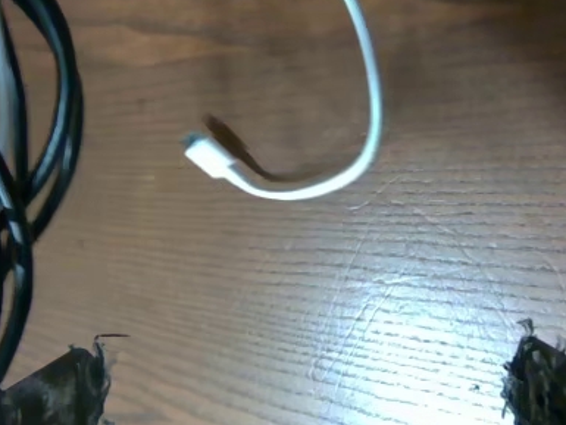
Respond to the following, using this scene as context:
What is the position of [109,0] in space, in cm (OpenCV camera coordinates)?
(-8.2, -10.0, 22.8)

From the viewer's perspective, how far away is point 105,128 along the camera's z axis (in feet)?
0.791

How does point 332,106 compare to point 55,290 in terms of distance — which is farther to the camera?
point 55,290

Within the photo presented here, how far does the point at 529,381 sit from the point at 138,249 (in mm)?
196

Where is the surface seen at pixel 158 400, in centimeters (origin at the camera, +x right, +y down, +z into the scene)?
(-6.6, 10.0, 25.3)

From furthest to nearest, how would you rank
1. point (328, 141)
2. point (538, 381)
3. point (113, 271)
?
1. point (113, 271)
2. point (328, 141)
3. point (538, 381)

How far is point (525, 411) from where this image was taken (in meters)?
0.089

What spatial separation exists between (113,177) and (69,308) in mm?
89

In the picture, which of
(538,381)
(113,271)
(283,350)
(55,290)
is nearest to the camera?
(538,381)

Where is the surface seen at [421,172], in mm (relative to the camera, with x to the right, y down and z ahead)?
(50, -14, 170)

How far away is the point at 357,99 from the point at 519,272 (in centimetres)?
8.3

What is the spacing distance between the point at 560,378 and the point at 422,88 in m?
0.114

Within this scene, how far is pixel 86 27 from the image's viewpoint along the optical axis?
237mm

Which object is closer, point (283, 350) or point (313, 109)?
point (313, 109)

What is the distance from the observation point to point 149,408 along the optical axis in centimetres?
25.7

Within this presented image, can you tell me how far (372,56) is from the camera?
0.173 m

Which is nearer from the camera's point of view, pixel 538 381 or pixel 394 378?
pixel 538 381

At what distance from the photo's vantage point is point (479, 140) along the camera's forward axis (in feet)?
0.523

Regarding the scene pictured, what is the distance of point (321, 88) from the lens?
0.184 m

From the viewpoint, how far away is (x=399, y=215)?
0.578 ft

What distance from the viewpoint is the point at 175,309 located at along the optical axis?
0.237 metres

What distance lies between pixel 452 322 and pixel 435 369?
20 mm

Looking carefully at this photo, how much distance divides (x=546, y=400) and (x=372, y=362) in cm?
11.3
